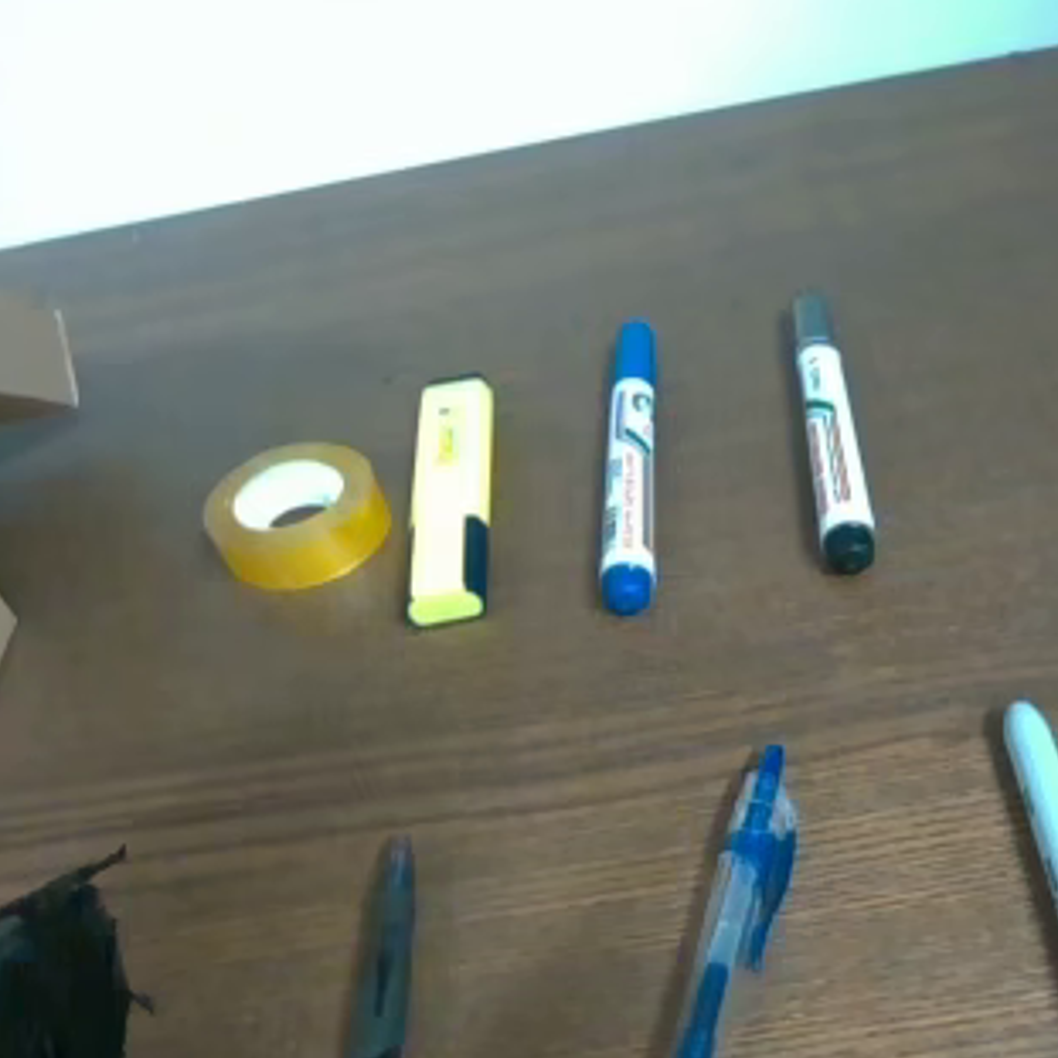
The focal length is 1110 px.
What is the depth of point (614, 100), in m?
0.584
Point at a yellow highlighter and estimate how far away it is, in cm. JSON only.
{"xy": [454, 460], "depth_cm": 36.8}
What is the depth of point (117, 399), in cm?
45.4
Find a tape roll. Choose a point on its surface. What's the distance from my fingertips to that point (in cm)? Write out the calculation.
Where the fingertips would meet: at (664, 942), depth ≈ 9.5 cm
Tape roll: at (287, 552), depth ≈ 34.6 cm
Ahead = object depth - fingertip depth = 34.6 - 9.5 = 25.1 cm
Right of the fingertips ≈ -11.9 cm
Down from the fingertips ≈ -3.0 cm
Total distance = sqrt(ahead^2 + right^2 + down^2) = sqrt(25.1^2 + (-11.9)^2 + (-3.0)^2) = 27.9 cm
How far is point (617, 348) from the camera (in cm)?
40.5
